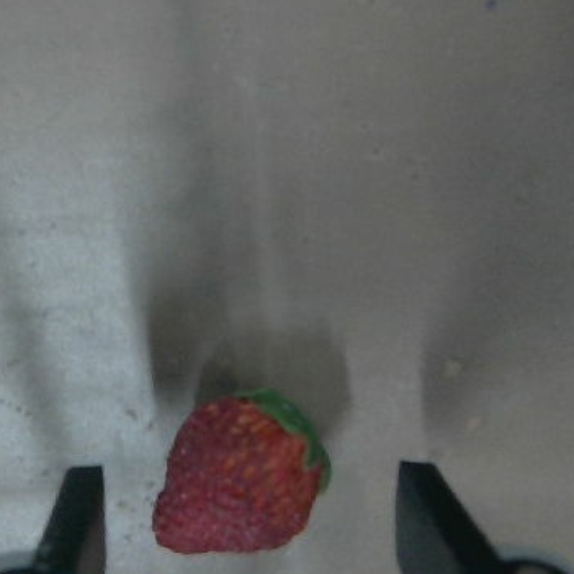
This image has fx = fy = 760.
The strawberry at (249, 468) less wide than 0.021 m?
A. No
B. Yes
A.
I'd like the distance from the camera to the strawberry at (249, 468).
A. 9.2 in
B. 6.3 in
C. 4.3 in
B.
